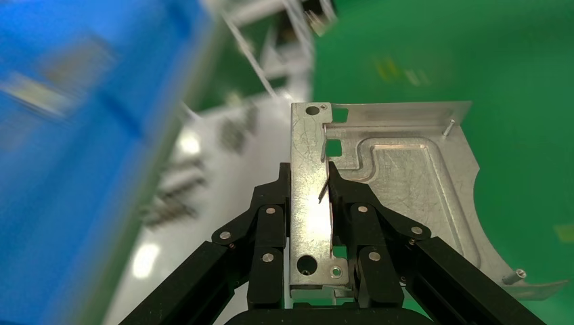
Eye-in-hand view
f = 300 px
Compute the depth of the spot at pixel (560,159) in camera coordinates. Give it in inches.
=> about 12.7 inches
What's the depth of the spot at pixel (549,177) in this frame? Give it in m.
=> about 0.318 metres
